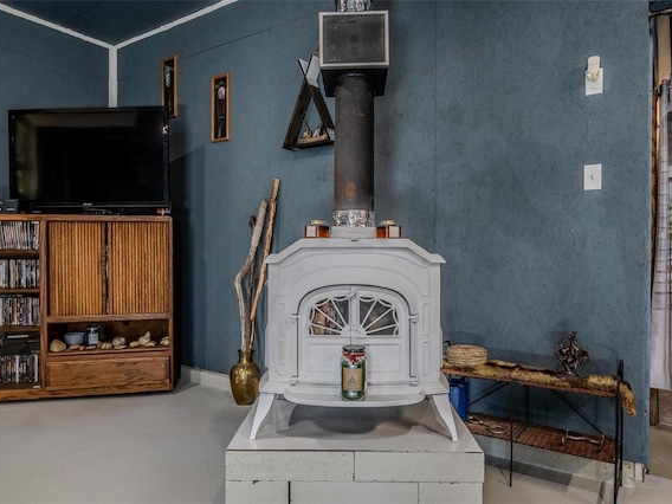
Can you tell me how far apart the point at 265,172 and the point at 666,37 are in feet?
8.91

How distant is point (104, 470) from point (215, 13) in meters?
3.03

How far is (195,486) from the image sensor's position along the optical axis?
1.97 m

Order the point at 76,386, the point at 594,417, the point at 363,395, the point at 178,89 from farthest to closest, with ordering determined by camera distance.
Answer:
1. the point at 178,89
2. the point at 76,386
3. the point at 594,417
4. the point at 363,395

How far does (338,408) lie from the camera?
7.25ft

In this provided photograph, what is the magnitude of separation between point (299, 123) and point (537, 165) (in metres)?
1.44

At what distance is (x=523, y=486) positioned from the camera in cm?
200

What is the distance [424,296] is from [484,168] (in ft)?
3.01

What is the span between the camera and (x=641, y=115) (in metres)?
2.06

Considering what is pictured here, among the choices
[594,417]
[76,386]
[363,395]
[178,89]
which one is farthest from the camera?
[178,89]

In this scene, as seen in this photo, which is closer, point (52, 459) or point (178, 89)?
point (52, 459)

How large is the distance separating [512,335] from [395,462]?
100cm

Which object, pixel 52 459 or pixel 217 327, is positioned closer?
pixel 52 459

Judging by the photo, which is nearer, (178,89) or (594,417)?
(594,417)

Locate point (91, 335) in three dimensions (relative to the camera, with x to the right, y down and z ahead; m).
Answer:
(-1.68, 0.57, 3.26)

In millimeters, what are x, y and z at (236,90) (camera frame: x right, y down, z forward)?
(-710, -1148, 3359)

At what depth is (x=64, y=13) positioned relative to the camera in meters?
3.57

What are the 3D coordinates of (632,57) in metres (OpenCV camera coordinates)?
(1.31, -0.86, 2.07)

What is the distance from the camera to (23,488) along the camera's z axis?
76.9 inches

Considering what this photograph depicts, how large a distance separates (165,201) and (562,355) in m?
2.62

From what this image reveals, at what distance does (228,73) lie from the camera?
3379mm

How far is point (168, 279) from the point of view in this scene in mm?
3263

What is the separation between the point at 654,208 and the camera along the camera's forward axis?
235cm
